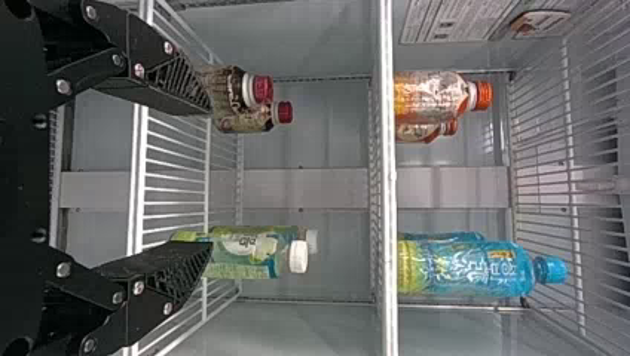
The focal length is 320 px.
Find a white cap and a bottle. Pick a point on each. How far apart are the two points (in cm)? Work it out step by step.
White cap: at (297, 251), depth: about 40.2 cm
Bottle: at (486, 269), depth: about 36.8 cm
Difference across the image: about 21.9 cm
Depth difference = 40.2 - 36.8 = 3.4 cm
Straight-line distance = sqrt(difference across the image^2 + depth difference^2) = sqrt(21.9^2 + 3.4^2) = 22.2 cm
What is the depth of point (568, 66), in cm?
49.0
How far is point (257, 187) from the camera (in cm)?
70.0
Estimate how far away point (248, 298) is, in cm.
66.2
